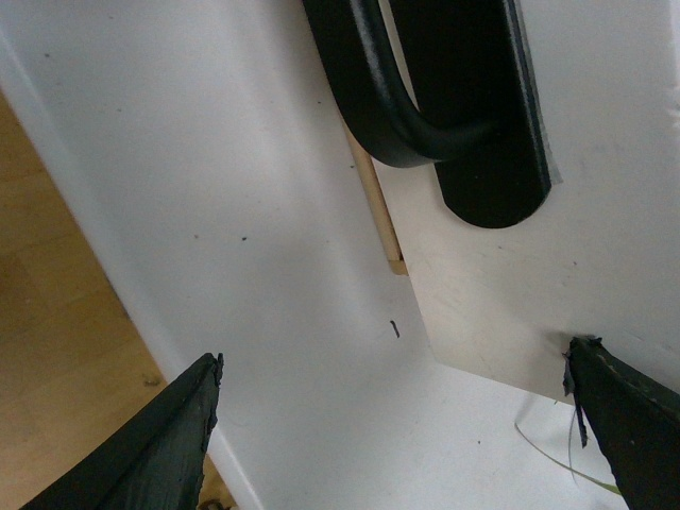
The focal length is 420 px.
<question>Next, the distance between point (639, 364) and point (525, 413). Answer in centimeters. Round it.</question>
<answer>~36 centimeters</answer>
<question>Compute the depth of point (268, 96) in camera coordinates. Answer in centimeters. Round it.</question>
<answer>~24 centimeters</answer>
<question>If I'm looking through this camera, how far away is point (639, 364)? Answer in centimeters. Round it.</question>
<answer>~9 centimeters</answer>
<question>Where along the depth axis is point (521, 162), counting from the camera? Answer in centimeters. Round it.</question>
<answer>~9 centimeters</answer>
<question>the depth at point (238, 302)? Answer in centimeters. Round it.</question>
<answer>~23 centimeters</answer>
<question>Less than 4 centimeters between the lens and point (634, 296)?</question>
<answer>no</answer>
